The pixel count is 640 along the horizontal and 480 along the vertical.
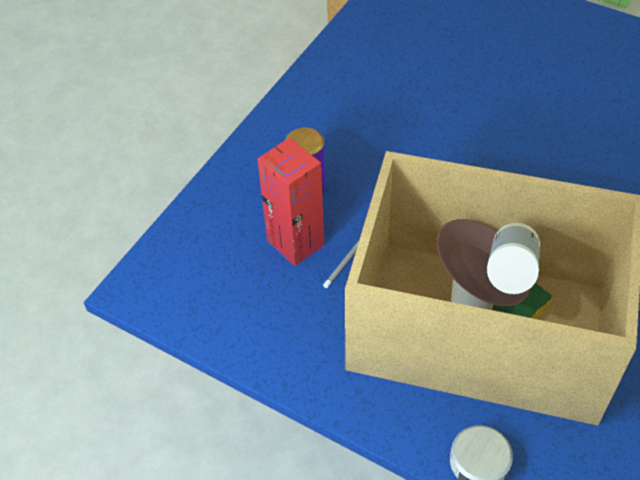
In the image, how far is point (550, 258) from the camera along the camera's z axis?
143.2 cm

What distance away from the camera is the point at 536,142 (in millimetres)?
1659

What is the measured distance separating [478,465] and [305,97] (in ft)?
2.676

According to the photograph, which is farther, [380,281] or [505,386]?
[380,281]

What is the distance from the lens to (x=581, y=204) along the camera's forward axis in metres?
1.317

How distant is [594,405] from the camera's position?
4.169ft

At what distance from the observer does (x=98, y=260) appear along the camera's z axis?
2.282 m

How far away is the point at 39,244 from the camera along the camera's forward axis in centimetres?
231.9

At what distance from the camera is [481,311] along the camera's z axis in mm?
1177

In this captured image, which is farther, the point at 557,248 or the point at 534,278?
the point at 557,248

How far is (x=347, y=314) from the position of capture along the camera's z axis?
1252 mm

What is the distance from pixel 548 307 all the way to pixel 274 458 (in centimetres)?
77.9

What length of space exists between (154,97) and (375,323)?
159.4 centimetres

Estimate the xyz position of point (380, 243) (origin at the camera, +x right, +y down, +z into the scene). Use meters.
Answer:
(0.094, 0.005, 1.397)

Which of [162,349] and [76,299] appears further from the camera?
[76,299]

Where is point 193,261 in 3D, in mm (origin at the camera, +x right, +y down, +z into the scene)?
(-213, 36, 1513)

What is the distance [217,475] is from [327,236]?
681 mm
